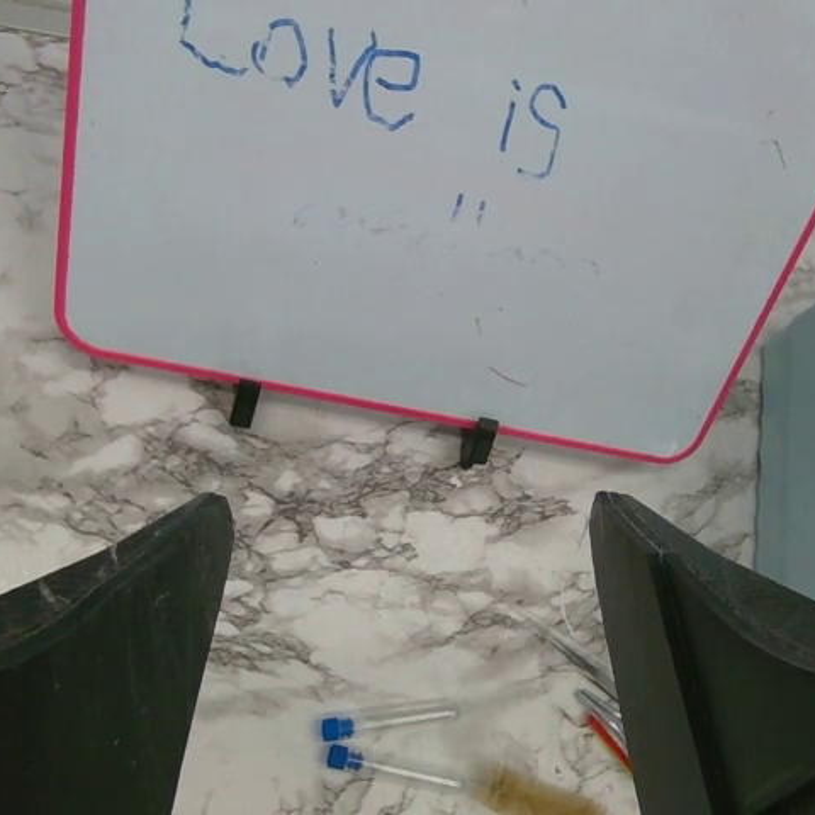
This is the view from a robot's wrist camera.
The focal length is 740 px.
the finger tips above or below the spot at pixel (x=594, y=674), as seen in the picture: above
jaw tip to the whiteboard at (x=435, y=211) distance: 292 millimeters
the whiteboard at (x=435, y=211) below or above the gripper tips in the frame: above
